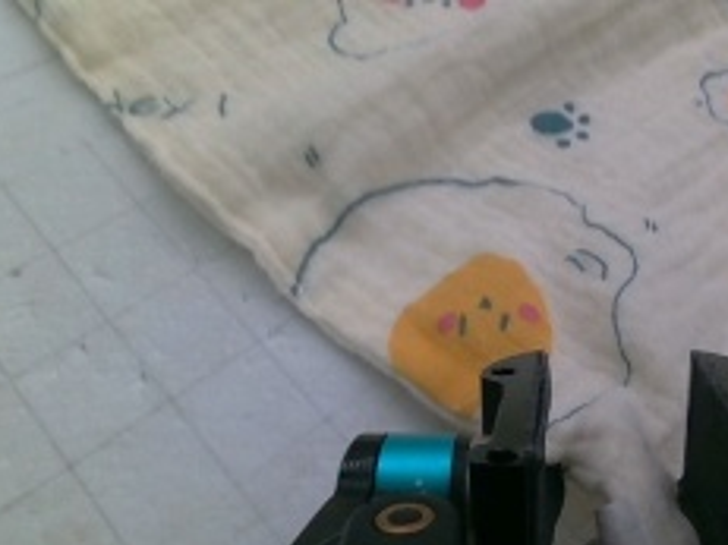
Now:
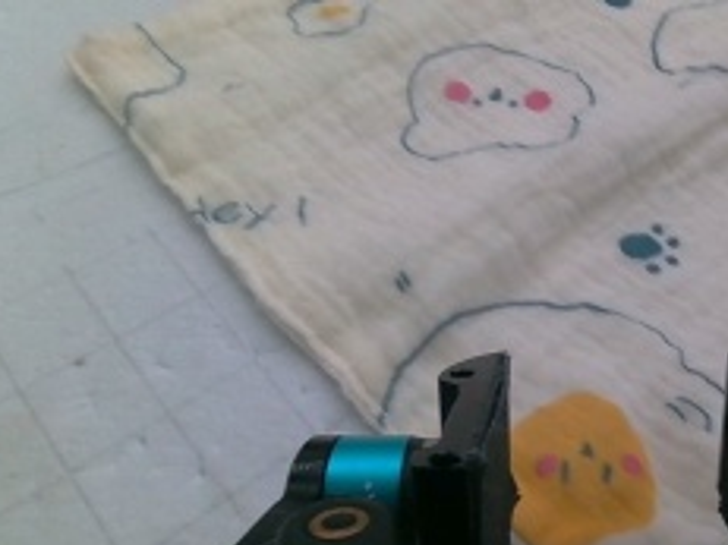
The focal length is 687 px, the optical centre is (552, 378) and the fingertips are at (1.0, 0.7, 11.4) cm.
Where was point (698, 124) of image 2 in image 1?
[615, 2]
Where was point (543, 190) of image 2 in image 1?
[459, 62]
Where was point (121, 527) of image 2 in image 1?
[63, 430]
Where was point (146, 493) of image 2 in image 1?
[88, 397]
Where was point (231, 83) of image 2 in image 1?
out of view
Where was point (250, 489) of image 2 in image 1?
[192, 392]
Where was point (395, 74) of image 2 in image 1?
out of view
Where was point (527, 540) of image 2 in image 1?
[429, 392]
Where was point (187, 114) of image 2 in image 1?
[98, 3]
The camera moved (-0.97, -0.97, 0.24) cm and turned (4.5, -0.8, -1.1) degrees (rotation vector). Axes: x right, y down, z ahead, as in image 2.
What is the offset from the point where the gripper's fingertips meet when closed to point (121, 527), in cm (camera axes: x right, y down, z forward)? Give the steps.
Same point in image 1: (63, 430)
Lens distortion: small
Corrected for the turn = (63, 430) rotated by (-4.5, 0.8, 1.1) degrees = (72, 475)
Shift in y = 475 - 527 = -52 px
Pixels from centre = 475 - 378 = 97 px
Depth = (focal length * move down - pixels from centre * move ahead) / shift = (687 * (-0.97) - 97 * 0.24) / (-52) = (-666.39 - 23.28) / (-52) = -689.67 / (-52) = 13.3 cm
Right of the camera = (x - centre x) * depth / focal length = (121 - 552) * 13.3 / 687 = -8.3 cm
Down from the camera = (y - centre y) * depth / focal length = (527 - 378) * 13.3 / 687 = 2.9 cm
Offset = (right, down, depth) - fingertips = (-8.3, 2.9, 13.3) - (1.0, 0.7, 11.4) = (-9.3, 2.2, 1.9) cm
Is that point where the fingertips would close? no
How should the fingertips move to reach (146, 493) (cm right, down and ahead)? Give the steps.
Same point in image 1: (88, 397)
Lens distortion: small
Corrected for the turn = (88, 397) rotated by (-4.5, 0.8, 1.1) degrees = (99, 442)
Shift in y = 442 - 493 = -51 px
Pixels from centre = 442 - 378 = 64 px
Depth = (focal length * move down - pixels from centre * move ahead) / shift = (687 * (-0.97) - 64 * 0.24) / (-51) = (-666.39 - 15.36) / (-51) = -681.75 / (-51) = 13.4 cm
Right of the camera = (x - centre x) * depth / focal length = (146 - 552) * 13.4 / 687 = -7.9 cm
Down from the camera = (y - centre y) * depth / focal length = (493 - 378) * 13.4 / 687 = 2.2 cm
Offset = (right, down, depth) - fingertips = (-7.9, 2.2, 13.4) - (1.0, 0.7, 11.4) = (-8.9, 1.5, 2.0) cm
Is that point where the fingertips would close? no
